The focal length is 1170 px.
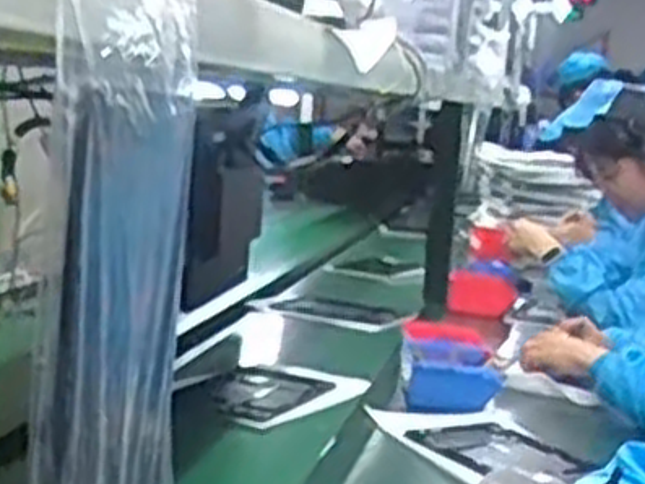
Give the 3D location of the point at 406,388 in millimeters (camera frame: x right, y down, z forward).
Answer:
(112, 196, 1541)

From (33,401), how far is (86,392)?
3.4cm

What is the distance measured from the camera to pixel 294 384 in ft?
5.157

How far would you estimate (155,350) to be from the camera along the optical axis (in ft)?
2.057

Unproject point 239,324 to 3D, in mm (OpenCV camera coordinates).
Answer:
(-149, 148, 2088)

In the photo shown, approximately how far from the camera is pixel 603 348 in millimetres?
1594

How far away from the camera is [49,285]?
505 millimetres

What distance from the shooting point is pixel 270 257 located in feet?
9.217

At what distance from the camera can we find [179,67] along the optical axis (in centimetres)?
62.8

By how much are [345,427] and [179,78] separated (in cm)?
77.5

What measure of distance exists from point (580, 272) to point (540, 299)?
30.4 centimetres

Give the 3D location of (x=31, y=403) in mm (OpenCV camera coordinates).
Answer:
(-127, 71, 508)

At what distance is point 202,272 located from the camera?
1867 mm

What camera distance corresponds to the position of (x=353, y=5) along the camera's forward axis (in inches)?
69.90

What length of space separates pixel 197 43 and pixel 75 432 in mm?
244

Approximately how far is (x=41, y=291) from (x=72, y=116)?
0.249 ft

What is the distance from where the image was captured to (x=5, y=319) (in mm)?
501
